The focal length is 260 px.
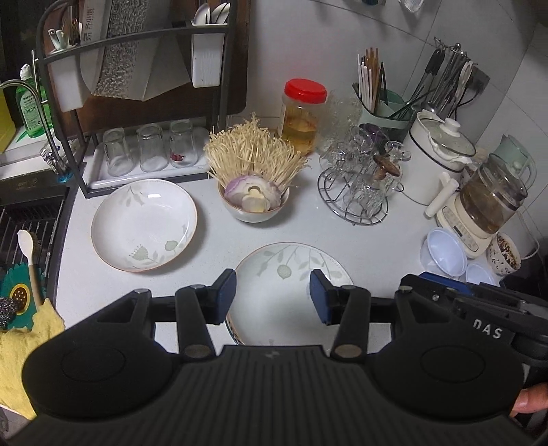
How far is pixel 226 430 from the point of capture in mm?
35

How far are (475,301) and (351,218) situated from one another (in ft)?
1.271

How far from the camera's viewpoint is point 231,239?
1.402 ft

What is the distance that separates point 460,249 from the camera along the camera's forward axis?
17.99 inches

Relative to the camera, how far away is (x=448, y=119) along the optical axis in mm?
475

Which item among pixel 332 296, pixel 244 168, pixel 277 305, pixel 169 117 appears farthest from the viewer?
pixel 169 117

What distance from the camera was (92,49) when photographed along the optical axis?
0.229 meters

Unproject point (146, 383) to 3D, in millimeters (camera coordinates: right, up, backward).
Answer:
(-29, -39, -44)

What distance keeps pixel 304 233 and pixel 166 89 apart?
34.6 centimetres

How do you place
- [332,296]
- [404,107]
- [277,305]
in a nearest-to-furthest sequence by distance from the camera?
1. [332,296]
2. [277,305]
3. [404,107]

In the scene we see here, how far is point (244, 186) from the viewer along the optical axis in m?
0.375

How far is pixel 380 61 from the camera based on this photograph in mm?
533

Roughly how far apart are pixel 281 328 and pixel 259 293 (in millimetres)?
62

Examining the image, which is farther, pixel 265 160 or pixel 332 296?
pixel 265 160

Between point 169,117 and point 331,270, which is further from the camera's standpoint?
point 169,117

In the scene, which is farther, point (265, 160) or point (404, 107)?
point (404, 107)

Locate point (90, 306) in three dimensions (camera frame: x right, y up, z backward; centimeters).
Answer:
(-27.9, -13.9, -29.8)

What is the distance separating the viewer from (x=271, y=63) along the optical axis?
0.494 meters

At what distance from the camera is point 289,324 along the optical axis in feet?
1.130

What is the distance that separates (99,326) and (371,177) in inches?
18.14

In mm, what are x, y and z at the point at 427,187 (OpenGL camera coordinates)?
(373, 66, -539)

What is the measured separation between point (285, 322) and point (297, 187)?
0.286 m

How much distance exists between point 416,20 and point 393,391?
75.2cm
